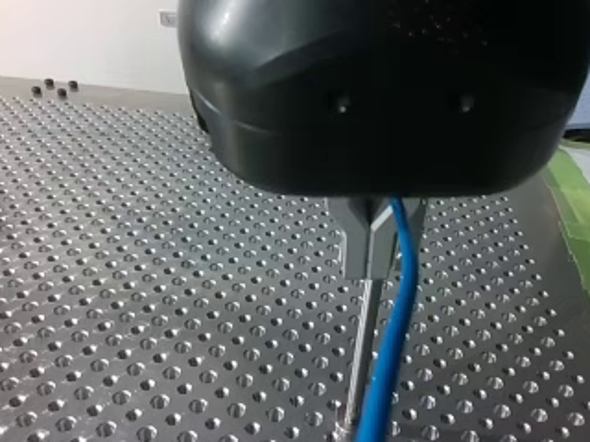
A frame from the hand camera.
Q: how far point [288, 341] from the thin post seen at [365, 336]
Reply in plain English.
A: I'd say 93mm.
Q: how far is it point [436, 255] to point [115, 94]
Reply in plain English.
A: About 445mm, straight-line.
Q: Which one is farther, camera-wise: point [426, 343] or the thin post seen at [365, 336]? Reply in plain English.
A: Point [426, 343] is the more distant one.
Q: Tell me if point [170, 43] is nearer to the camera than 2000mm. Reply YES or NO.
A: YES.
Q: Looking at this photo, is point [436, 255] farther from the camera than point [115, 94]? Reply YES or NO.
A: NO.
